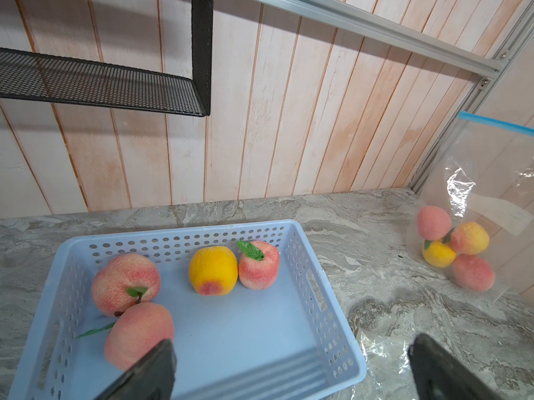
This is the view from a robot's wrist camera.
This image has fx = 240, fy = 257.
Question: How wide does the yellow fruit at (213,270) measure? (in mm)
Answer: 70

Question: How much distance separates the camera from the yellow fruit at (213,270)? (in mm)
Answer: 353

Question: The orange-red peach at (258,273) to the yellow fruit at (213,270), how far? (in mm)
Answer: 68

